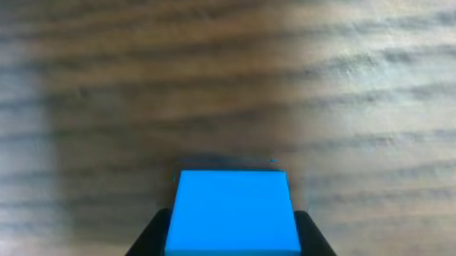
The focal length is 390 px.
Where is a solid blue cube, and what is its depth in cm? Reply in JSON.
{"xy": [233, 247], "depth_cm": 7.3}
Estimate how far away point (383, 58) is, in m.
0.09
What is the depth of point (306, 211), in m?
0.10
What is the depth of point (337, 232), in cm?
10.6
